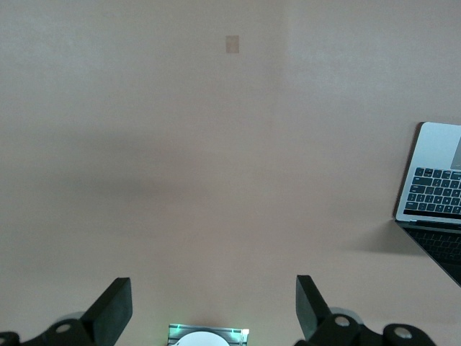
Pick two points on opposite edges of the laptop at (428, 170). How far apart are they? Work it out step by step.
Physical size: about 25.2 cm
Endpoints: (428, 122), (428, 254)
Size in the image = 254 - 122 = 132 px
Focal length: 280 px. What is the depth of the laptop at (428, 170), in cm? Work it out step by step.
Depth = focal length * physical size / size in the image = 280 * 25.2 / 132 = 53.5 cm
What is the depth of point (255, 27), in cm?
49.9
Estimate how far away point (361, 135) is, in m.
0.552
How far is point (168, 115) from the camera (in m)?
0.542
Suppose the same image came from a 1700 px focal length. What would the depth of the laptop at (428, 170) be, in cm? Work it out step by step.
Depth = focal length * physical size / size in the image = 1700 * 25.2 / 132 = 324.5 cm
